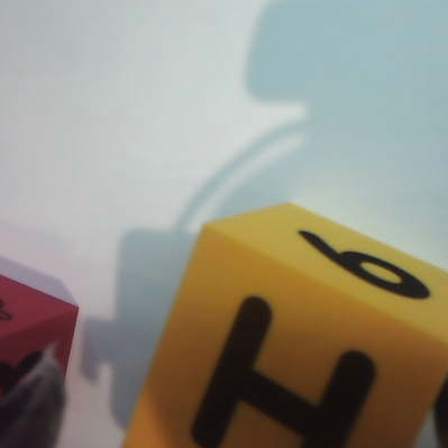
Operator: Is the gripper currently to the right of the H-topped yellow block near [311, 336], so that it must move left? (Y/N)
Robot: N
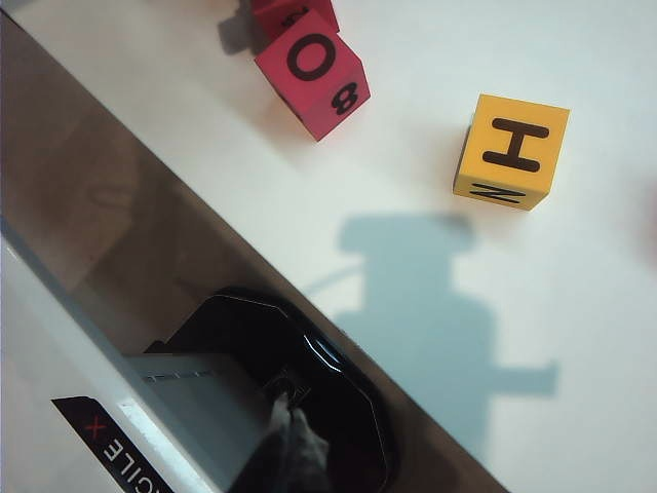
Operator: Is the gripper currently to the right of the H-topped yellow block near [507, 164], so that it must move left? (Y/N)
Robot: N
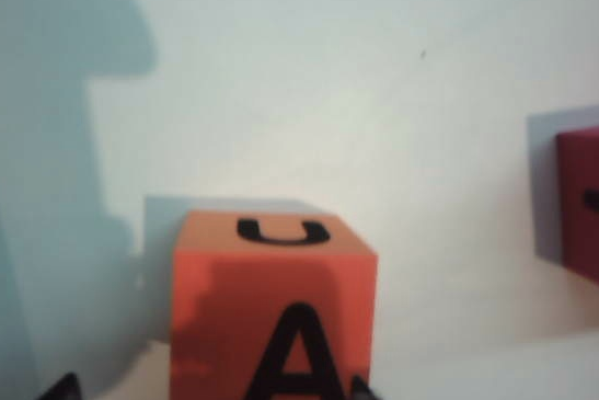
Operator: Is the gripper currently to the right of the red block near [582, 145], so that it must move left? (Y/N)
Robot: N
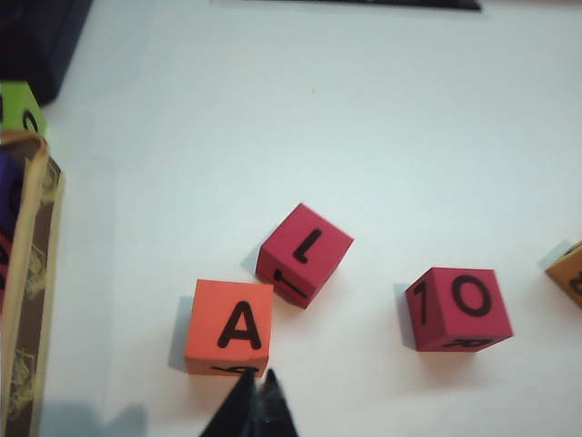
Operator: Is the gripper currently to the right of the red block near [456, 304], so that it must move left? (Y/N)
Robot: N
